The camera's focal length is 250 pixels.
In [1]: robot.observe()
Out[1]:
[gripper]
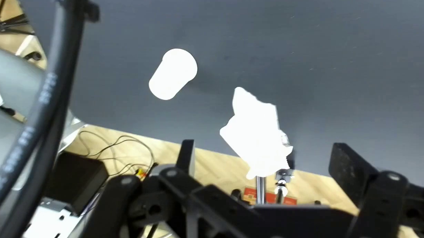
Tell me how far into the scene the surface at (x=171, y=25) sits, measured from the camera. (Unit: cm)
58.1 centimetres

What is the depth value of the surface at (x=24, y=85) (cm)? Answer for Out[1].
122.9 centimetres

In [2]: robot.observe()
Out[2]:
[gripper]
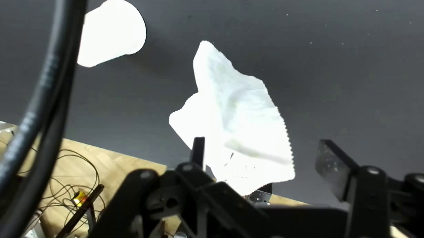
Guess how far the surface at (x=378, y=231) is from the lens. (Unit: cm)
7.3 centimetres

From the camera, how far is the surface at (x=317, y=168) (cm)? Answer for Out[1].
73.6 centimetres

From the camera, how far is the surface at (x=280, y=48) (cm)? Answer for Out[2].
39.9 centimetres

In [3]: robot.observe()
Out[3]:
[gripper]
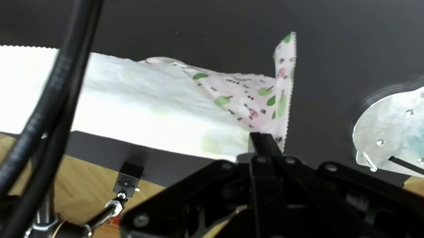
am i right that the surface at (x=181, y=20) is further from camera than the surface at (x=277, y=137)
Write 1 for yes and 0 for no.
1

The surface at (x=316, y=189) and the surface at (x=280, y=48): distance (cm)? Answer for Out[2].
31.5 centimetres

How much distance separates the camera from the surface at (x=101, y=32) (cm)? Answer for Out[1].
64.7 centimetres

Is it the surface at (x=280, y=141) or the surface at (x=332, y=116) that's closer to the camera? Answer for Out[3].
the surface at (x=280, y=141)

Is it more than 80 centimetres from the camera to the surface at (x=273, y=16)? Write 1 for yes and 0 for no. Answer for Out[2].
0

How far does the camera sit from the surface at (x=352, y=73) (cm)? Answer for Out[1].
53.5 centimetres

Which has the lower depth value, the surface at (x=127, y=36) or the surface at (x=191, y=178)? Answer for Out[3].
the surface at (x=191, y=178)

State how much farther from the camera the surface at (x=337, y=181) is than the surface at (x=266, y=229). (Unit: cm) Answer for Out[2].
6.0 centimetres

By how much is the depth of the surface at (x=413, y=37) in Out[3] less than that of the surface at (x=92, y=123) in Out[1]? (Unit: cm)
51.1 centimetres

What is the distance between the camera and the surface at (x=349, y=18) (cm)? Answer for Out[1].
47.2 centimetres

